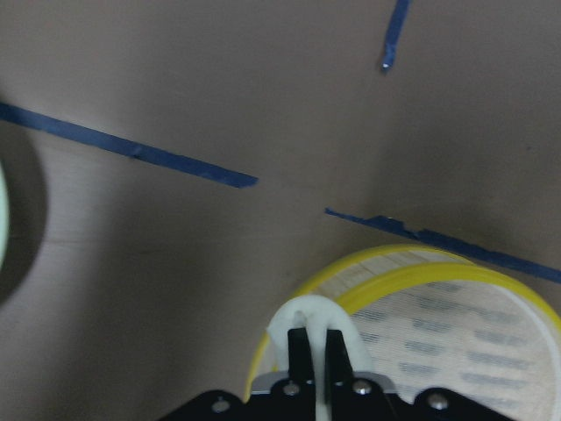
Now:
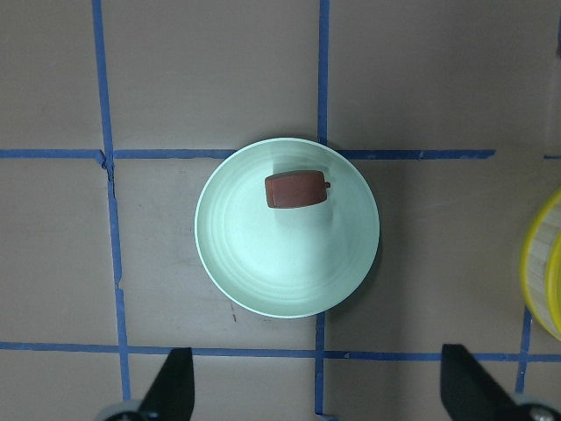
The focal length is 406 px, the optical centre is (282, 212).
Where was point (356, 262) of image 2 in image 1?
out of view
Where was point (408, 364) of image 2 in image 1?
out of view
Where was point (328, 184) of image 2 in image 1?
out of view
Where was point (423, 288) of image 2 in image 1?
[31, 364]
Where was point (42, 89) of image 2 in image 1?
out of view
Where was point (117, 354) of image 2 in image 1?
out of view
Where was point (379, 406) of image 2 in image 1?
out of view
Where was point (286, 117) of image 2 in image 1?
out of view
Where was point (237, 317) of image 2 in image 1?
out of view
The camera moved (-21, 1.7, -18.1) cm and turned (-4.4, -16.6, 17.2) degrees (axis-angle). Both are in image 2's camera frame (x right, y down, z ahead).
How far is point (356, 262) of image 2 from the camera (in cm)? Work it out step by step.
Same point in image 1: out of view, so can't triangulate
Depth by eye ≈ 45.3 cm
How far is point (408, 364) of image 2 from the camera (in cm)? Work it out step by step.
Same point in image 1: out of view, so can't triangulate
Depth by eye ≈ 48.9 cm
